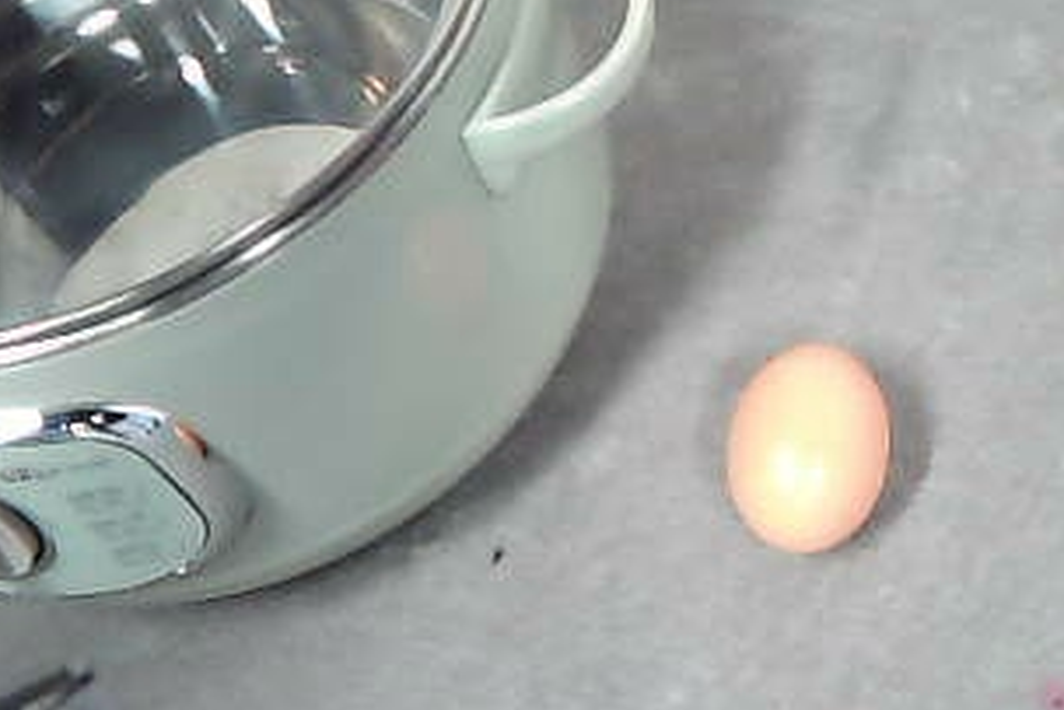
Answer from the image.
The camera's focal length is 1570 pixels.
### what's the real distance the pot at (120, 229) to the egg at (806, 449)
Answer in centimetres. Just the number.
24.3

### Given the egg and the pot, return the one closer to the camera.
egg

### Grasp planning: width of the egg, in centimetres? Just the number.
4.1

